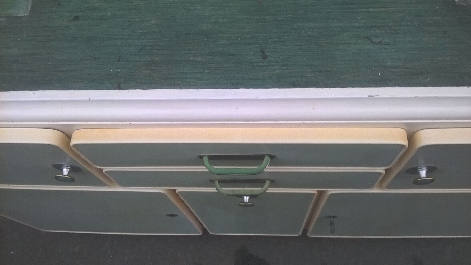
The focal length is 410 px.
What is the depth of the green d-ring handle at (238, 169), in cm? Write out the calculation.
Opposite edges: (201, 156), (273, 156)
True span ≈ 10.1 cm
Apparent span = 273 - 201 = 72 px
Depth = focal length × true span / apparent span = 410 × 10.1 / 72 = 57.5 cm
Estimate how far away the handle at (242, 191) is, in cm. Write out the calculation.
Opposite edges: (210, 180), (273, 180)
True span ≈ 10.4 cm
Apparent span = 273 - 210 = 63 px
Depth = focal length × true span / apparent span = 410 × 10.4 / 63 = 67.7 cm
